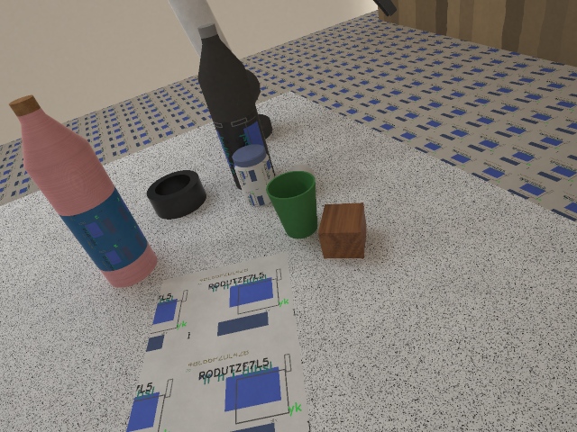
Can you tell how far the jar located at x=253, y=173 is from the camera? Answer: 67.8 centimetres.
So how far away from us is the cup located at x=295, y=208 in this picture? Answer: 57.8 centimetres.
How far into the scene is the block located at x=343, y=230, counting from the camera? Answer: 54.0 centimetres.
Can you tell how far the spot at x=221, y=92 is from the camera? Answer: 65.7 centimetres.
What's the depth of the spot at x=356, y=208 in this frame? Answer: 57.4 centimetres.
